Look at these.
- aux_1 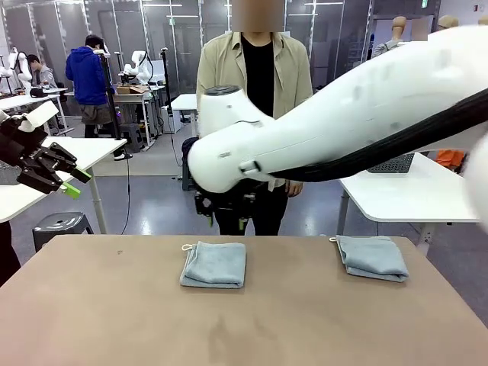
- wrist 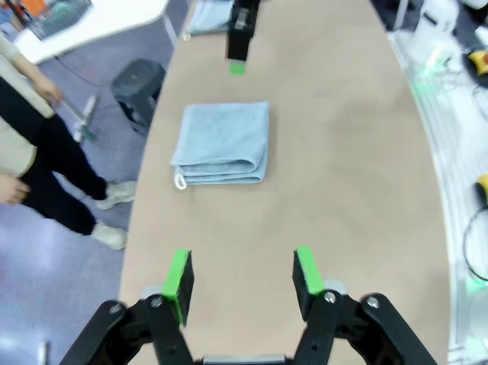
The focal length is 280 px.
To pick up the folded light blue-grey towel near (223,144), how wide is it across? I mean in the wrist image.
18.0cm
